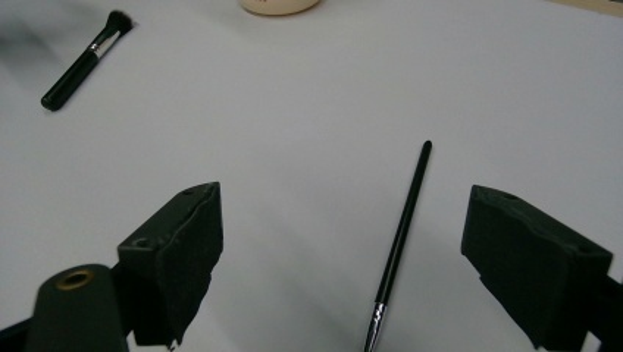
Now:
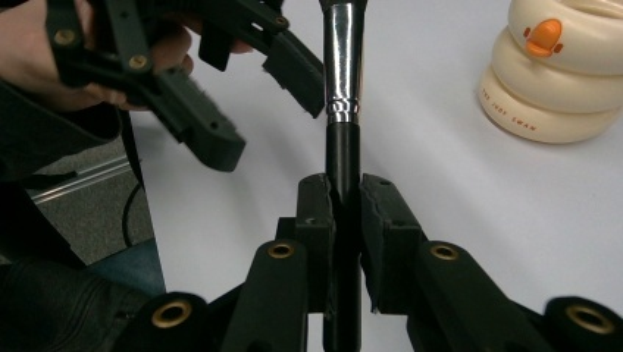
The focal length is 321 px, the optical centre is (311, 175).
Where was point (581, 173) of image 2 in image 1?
[306, 24]
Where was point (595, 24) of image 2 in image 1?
out of view
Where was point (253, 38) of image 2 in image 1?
moved
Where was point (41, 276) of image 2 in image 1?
out of view
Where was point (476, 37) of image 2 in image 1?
out of view
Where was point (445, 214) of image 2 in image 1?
[207, 65]
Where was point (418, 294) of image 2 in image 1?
on the gripper
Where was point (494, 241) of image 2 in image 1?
[241, 69]
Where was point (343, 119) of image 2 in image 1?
moved
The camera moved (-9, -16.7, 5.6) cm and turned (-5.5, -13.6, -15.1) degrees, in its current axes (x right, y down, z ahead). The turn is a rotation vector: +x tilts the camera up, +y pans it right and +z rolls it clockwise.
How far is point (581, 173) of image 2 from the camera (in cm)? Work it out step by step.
Match in image 1: (306, 24)
Lens distortion: small
Corrected for the turn = (306, 24) rotated by (5.5, 13.6, 15.1) degrees = (433, -8)
Parallax in y = -8 − 173 = -181 px
Pixels from centre = -8 − 175 = -183 px
Depth = (focal length × move down − pixels from centre × move ahead) ÷ parallax = (321 × (-16.7) − (-183) × 5.6) ÷ (-181) = (-5360.7 − (-1024.8)) ÷ (-181) = -4335.9 ÷ (-181) = 24.0 cm
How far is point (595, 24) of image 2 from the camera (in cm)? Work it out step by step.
Match in image 1: out of view, so can't triangulate
Estimated depth ≈ 18.2 cm
